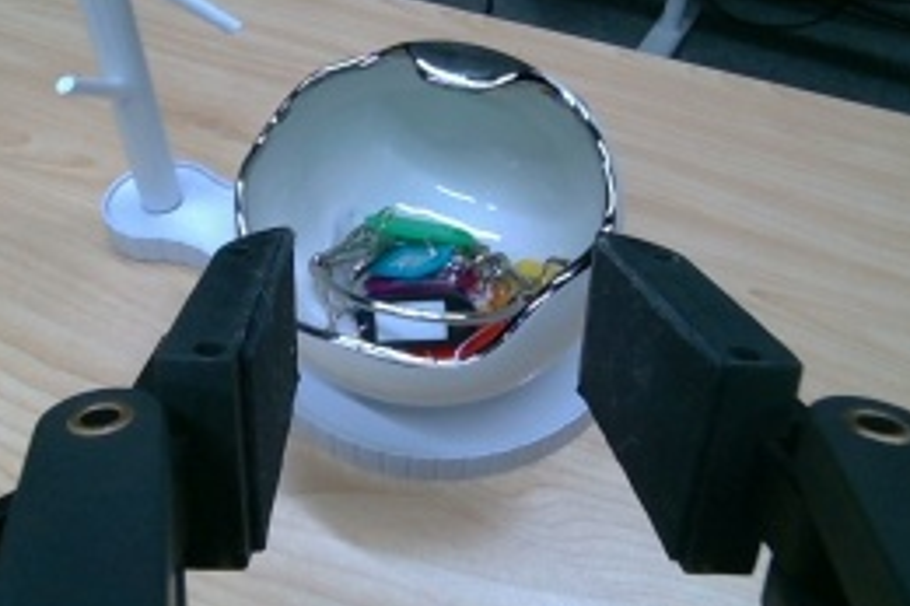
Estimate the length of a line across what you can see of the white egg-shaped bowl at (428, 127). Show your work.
Physical size: about 13.2 cm
Opposite edges: (359, 58), (517, 383)
Size in pixels = sqrt((517 - 359)^2 + (383 - 58)^2) = 361 px
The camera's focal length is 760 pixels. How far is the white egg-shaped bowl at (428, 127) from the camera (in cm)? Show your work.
Distance = focal length * physical size / size in pixels = 760 * 13.2 / 361 = 27.8 cm
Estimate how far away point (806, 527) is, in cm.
6.8
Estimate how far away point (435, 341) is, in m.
0.253
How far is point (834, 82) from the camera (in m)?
1.520
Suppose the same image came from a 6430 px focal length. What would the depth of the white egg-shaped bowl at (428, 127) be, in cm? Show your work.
Distance = focal length * physical size / size in pixels = 6430 * 13.2 / 361 = 235.1 cm
